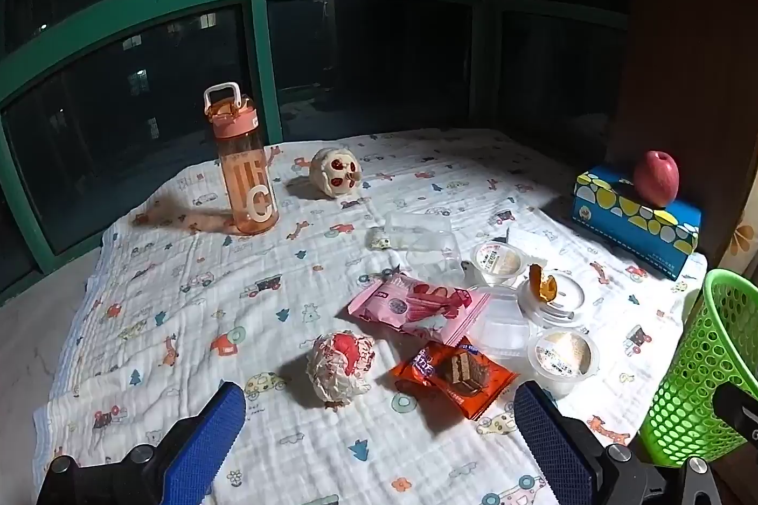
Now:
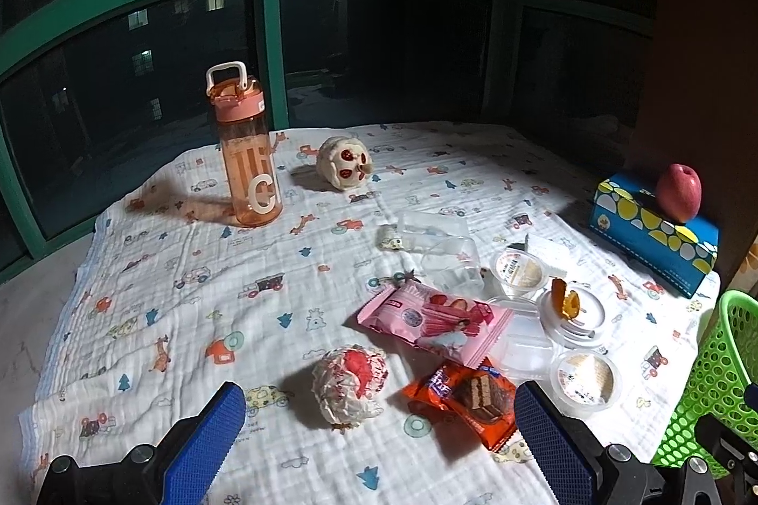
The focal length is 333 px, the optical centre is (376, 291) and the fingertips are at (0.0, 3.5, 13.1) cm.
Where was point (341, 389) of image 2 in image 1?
[331, 367]
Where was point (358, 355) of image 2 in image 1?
[347, 337]
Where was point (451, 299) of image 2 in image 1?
[433, 287]
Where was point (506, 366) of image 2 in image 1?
[485, 345]
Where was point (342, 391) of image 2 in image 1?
[332, 369]
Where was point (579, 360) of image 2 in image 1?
[557, 337]
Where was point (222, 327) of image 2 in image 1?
[225, 323]
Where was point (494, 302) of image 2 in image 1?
[475, 289]
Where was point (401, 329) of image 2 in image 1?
[387, 316]
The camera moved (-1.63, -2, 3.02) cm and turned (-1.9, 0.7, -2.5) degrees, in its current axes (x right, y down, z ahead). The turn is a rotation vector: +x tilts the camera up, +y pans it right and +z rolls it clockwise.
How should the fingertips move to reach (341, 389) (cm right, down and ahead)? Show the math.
Match in image 1: (331, 367)
Lens distortion: small
With the camera's turn undone = (331, 367) rotated by (1.9, -0.7, 2.5) degrees = (324, 353)
Parallax in y = 353 - 389 = -36 px
Pixels from centre = 353 - 291 = 62 px
Depth = (focal length * move down - pixels from centre * move ahead) / parallax = (333 * (-2) - 62 * 3.02) / (-36) = (-666 - 187.24) / (-36) = -853.24 / (-36) = 23.7 cm
Right of the camera ≈ -2.5 cm
Down from the camera ≈ 7.2 cm
From the fingertips = (right, down, depth) - fingertips = (-2.5, 7.2, 23.7) - (0.0, 3.5, 13.1) = (-2.5, 3.7, 10.6) cm
If I closed now, would that point be between the fingertips? no
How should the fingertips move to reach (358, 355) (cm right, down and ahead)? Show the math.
Match in image 1: (347, 337)
Lens distortion: small
With the camera's turn undone = (347, 337) rotated by (1.9, -0.7, 2.5) degrees = (341, 324)
Parallax in y = 324 - 355 = -31 px
Pixels from centre = 324 - 291 = 33 px
Depth = (focal length * move down - pixels from centre * move ahead) / parallax = (333 * (-2) - 33 * 3.02) / (-31) = (-666 - 99.66) / (-31) = -765.66 / (-31) = 24.7 cm
Right of the camera = (x - centre x) * depth / focal length = (358 - 376) * 24.7 / 333 = -1.3 cm
Down from the camera = (y - centre y) * depth / focal length = (355 - 291) * 24.7 / 333 = 4.7 cm
From the fingertips = (right, down, depth) - fingertips = (-1.3, 4.7, 24.7) - (0.0, 3.5, 13.1) = (-1.3, 1.2, 11.6) cm
If I closed now, would that point be between the fingertips? no
